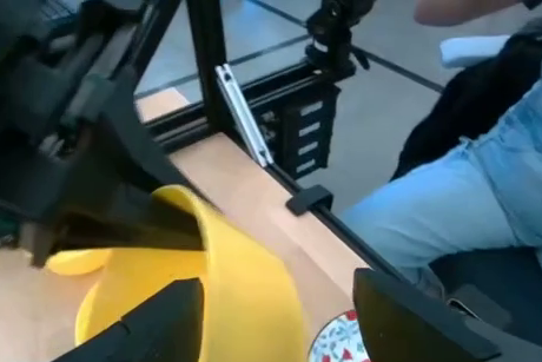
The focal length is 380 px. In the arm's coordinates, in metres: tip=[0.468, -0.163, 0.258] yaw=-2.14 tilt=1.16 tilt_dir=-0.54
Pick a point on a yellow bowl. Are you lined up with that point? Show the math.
Yellow bowl: pixel (212, 294)
Going straight down, the gripper lands at: (276, 321)
Offset right in the picture: about -0.018 m
Offset up in the picture: about -0.001 m
Picture right, in the arm's axes = (cos(yaw), sin(yaw)) = (cos(-2.14), sin(-2.14)) = (-0.539, -0.842)
Picture up, in the arm's axes = (-sin(yaw), cos(yaw)) = (0.842, -0.539)
Move = offset right * picture right + offset up * picture up = -0.018 * (-0.539, -0.842) + (-0.001) * (0.842, -0.539) = (0.009, 0.016) m
Target = tip + move = (0.468, -0.163) + (0.009, 0.016) = (0.477, -0.147) m
Distance to move = sqrt(0.009^2 + 0.016^2) = 0.018 m
Lined up (within 0.02 m)? 0.018 < 0.02, so yes
